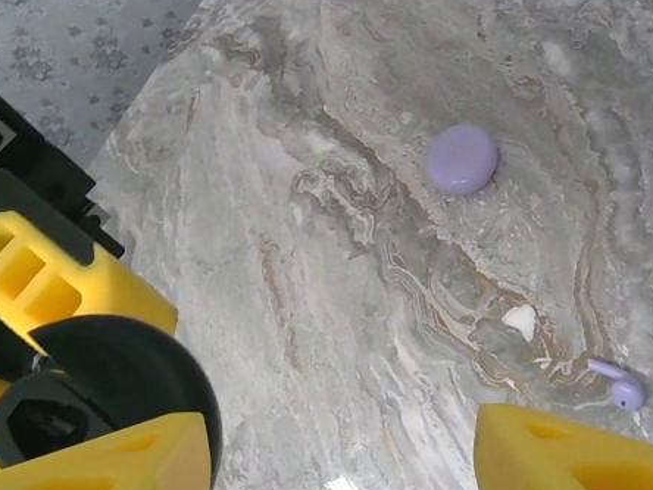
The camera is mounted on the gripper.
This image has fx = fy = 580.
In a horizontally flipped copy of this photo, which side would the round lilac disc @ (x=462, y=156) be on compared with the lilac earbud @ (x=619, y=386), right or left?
right

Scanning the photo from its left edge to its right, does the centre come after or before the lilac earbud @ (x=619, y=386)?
before

